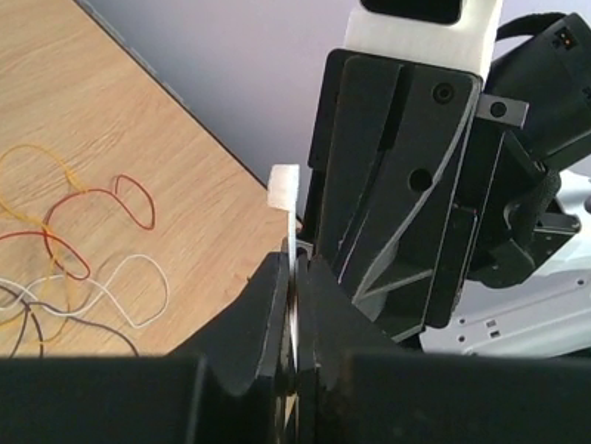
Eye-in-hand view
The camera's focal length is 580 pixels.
What depth would a depth sensor at the camera report for point 395,30?
[1] 80.0 in
[2] 37.9 in
[3] 17.9 in
[4] 8.5 in
4
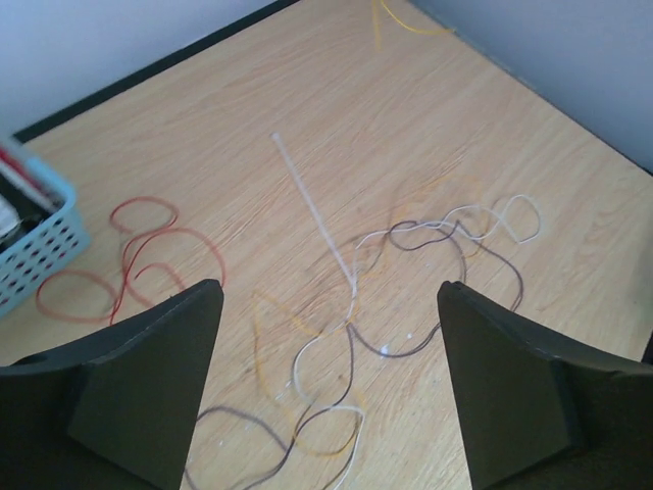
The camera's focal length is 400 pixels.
What depth would a depth sensor at the camera report for point 146,358?
[1] 3.5 in
[2] 7.7 in
[3] 1.6 in
1
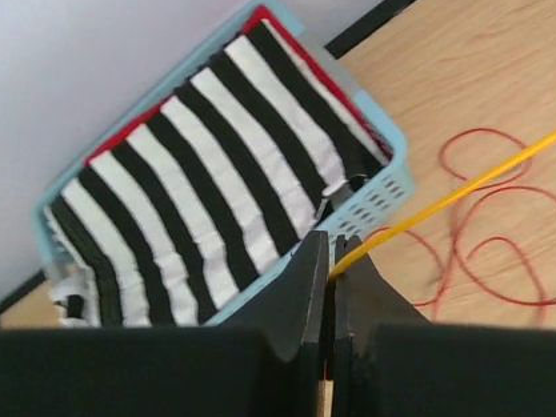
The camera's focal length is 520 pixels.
What depth would a depth sensor at the camera report for point 371,153?
[1] 14.9 in
[2] 7.8 in
1
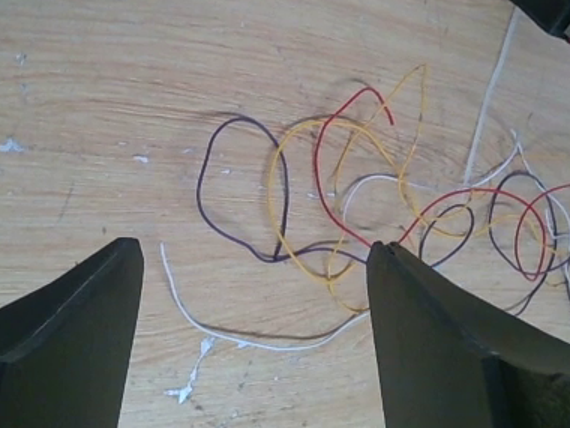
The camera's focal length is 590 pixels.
What depth would a depth sensor at the camera report for point 284,344?
[1] 6.5 in
[2] 4.4 in
[3] 14.5 in
[4] 9.7 in
3
